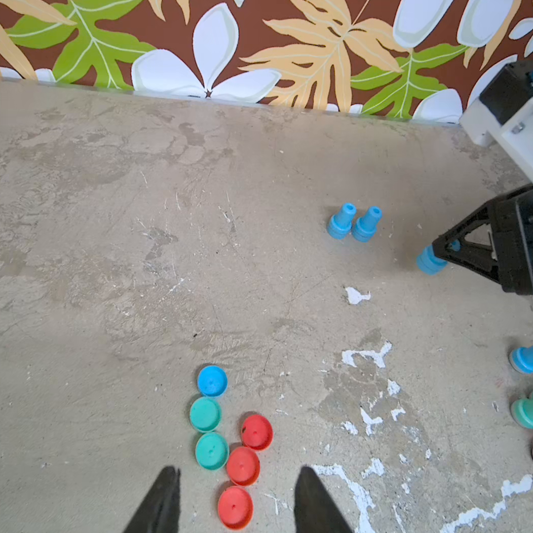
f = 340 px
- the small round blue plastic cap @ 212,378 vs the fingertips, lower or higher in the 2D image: Higher.
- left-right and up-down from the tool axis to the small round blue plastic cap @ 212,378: Left by 1 in / down by 4 in.
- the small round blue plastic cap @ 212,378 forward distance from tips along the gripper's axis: 7 in.
